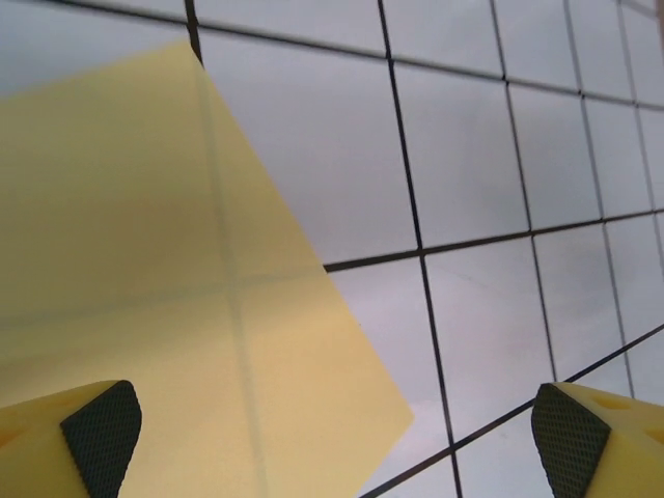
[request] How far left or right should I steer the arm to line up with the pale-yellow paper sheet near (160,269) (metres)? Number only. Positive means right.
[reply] -0.060
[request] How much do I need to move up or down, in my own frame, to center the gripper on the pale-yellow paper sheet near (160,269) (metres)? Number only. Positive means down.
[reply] -0.005
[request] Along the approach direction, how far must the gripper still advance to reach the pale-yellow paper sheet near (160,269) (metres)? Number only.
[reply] 0.054
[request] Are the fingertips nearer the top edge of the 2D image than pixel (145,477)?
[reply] yes
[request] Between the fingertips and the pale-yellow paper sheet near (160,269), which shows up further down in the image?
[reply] the fingertips
